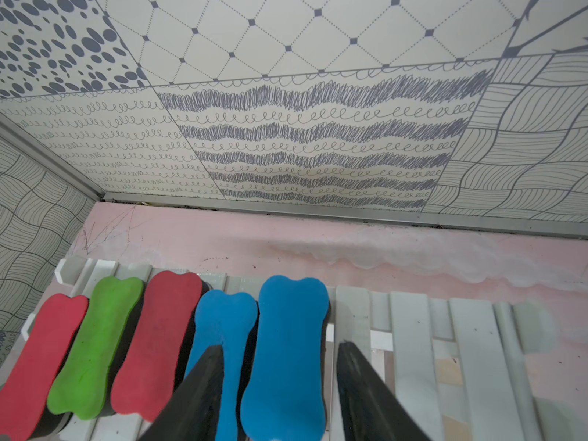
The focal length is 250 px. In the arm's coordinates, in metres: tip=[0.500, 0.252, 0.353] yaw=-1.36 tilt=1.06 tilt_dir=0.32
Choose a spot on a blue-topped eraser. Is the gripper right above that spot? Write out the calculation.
Blue-topped eraser: pixel (282, 409)
Spot straight below the gripper: (291, 364)
Gap right in the picture ~ -0.004 m
Gap up in the picture ~ -0.017 m
Picture right, in the arm's axes = (cos(yaw), sin(yaw)) = (cos(-1.36), sin(-1.36)) = (0.209, -0.978)
Picture up, in the arm's axes = (-sin(yaw), cos(yaw)) = (0.978, 0.209)
Move = gap right * picture right + gap up * picture up = -0.004 * (0.209, -0.978) + (-0.017) * (0.978, 0.209) = (-0.017, 0.000) m
New position = tip + move = (0.500, 0.252) + (-0.017, 0.000) = (0.483, 0.252) m
Distance to move = sqrt((-0.017)**2 + 0.000**2) = 0.017 m
Lined up (within 0.02 m)? 0.017 < 0.02, so yes
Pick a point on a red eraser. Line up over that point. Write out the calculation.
Red eraser: pixel (142, 386)
Spot straight below the gripper: (291, 364)
Gap right in the picture ~ -0.079 m
Gap up in the picture ~ -0.009 m
Picture right, in the arm's axes = (cos(yaw), sin(yaw)) = (cos(-1.36), sin(-1.36)) = (0.209, -0.978)
Picture up, in the arm's axes = (-sin(yaw), cos(yaw)) = (0.978, 0.209)
Move = gap right * picture right + gap up * picture up = -0.079 * (0.209, -0.978) + (-0.009) * (0.978, 0.209) = (-0.025, 0.075) m
New position = tip + move = (0.500, 0.252) + (-0.025, 0.075) = (0.475, 0.327) m
Distance to move = sqrt((-0.025)**2 + 0.075**2) = 0.079 m
Already lined up (within 0.02 m)? 0.079 >= 0.02, so no
